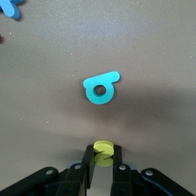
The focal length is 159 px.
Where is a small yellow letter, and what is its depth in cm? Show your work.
Position in the image: (103, 153)
Endpoints: (103, 140), (103, 166)
Size in the image = 166 - 140 = 26 px
True size ≈ 2.7 cm
Distance from the camera = focal length × true size / size in the image = 159 × 2.7 / 26 = 16.5 cm
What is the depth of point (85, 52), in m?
0.136
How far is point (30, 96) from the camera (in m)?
0.146
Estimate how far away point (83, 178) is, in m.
0.106
